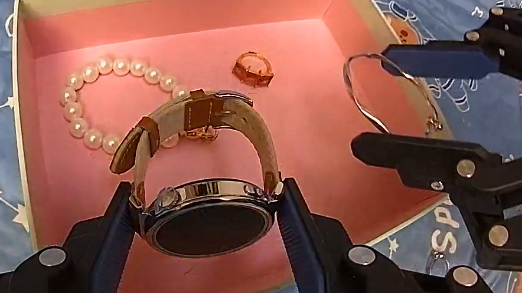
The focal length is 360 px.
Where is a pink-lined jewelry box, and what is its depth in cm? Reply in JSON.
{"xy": [191, 25], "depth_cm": 21.3}
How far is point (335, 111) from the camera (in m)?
0.213
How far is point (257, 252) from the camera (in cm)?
16.1
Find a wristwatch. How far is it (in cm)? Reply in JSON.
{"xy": [211, 217], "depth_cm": 10.2}
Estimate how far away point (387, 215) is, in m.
0.183
